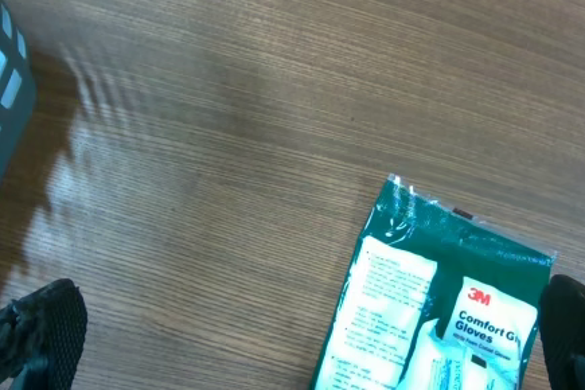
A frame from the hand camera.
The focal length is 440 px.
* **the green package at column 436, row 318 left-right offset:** 0.081 m right
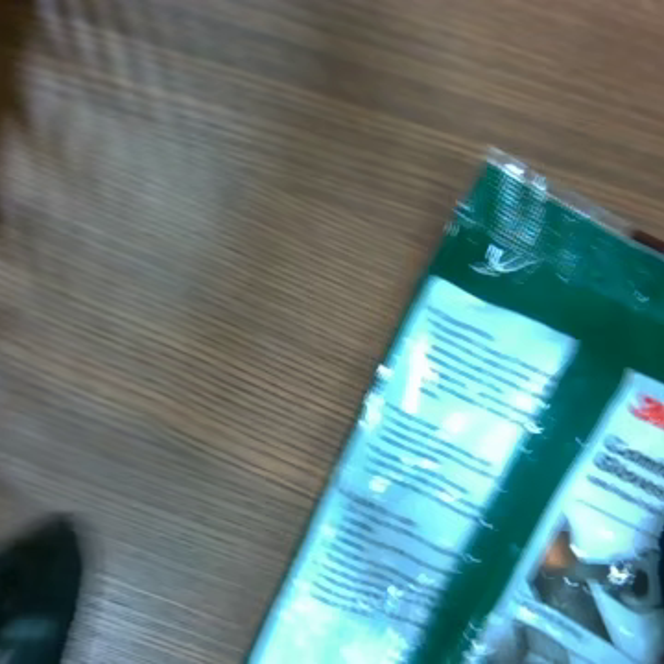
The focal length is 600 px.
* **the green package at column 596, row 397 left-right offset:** 0.075 m right
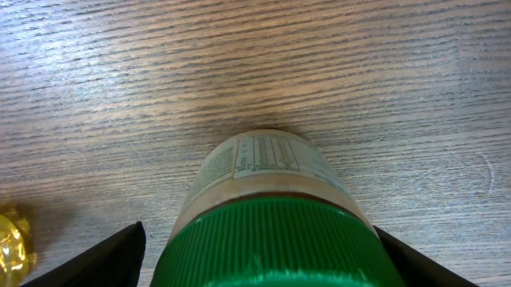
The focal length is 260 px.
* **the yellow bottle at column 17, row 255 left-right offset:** 0.127 m left
